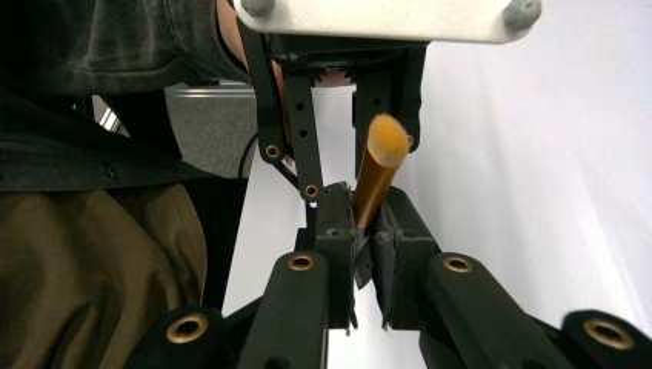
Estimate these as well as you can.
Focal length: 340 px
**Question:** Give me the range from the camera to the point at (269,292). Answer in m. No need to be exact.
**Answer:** 0.06 m

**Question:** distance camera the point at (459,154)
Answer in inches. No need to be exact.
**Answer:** 12 in

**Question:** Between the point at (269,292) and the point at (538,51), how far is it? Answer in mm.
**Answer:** 413 mm

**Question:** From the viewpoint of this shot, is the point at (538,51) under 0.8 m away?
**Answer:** yes

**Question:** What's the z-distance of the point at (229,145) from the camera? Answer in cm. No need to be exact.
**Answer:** 122 cm

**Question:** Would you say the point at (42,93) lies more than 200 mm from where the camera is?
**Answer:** yes

